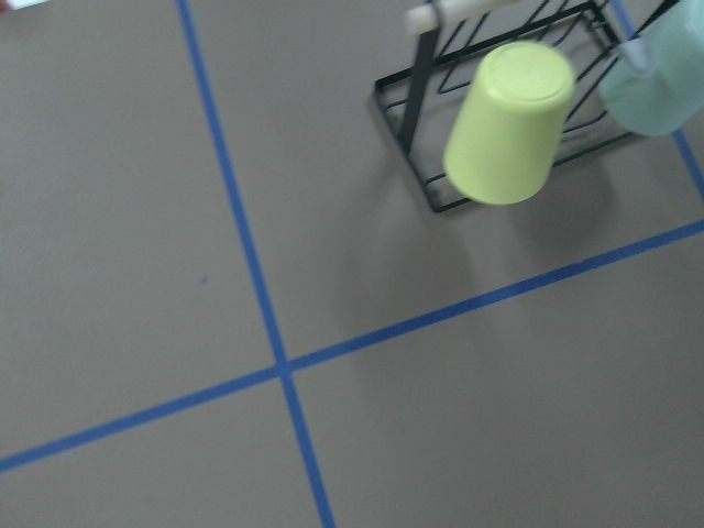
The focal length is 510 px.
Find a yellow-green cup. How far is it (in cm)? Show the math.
Position in the image: (507, 132)
Endpoints: (482, 201), (541, 44)
Size in pixels = √((541 − 482)² + (201 − 44)²) = 168 px
True size ≈ 10.3 cm
Depth = focal length × true size ÷ size in pixels = 510 × 10.3 ÷ 168 = 31.3 cm
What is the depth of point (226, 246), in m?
0.444
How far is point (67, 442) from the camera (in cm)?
41.2
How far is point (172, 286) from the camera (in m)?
0.437
